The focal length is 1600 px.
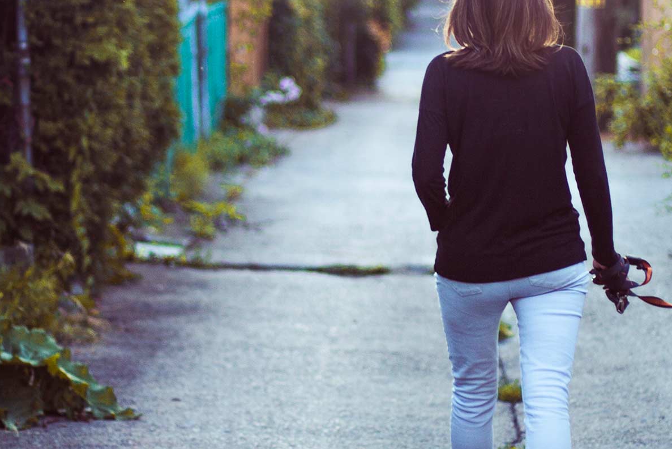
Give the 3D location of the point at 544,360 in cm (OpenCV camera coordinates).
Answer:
(60, 39, 462)

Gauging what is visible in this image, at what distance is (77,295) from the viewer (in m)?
8.83

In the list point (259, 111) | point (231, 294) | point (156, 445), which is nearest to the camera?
point (156, 445)

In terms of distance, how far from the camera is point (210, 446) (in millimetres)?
6424

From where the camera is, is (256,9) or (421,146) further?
(256,9)

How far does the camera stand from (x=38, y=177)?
27.5 feet

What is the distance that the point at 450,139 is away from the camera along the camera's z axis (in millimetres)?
4653

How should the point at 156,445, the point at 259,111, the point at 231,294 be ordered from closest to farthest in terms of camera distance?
1. the point at 156,445
2. the point at 231,294
3. the point at 259,111

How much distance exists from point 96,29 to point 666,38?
5.57m

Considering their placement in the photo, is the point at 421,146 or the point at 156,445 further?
the point at 156,445

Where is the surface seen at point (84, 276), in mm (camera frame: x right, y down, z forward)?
(-1384, 279, 9121)

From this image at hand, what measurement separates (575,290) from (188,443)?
2.30 metres

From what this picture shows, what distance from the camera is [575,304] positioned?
15.3ft

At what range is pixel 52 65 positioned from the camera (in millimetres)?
8527

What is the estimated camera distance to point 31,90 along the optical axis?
8555mm

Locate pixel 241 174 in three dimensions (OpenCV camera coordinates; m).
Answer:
(-0.97, -0.52, 16.81)

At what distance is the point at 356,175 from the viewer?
17.0 metres

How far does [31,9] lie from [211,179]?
767cm

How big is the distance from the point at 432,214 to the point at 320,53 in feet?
74.5

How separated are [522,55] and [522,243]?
54cm

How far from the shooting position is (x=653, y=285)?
976 cm

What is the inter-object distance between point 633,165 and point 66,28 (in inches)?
391

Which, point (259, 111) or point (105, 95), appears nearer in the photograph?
point (105, 95)
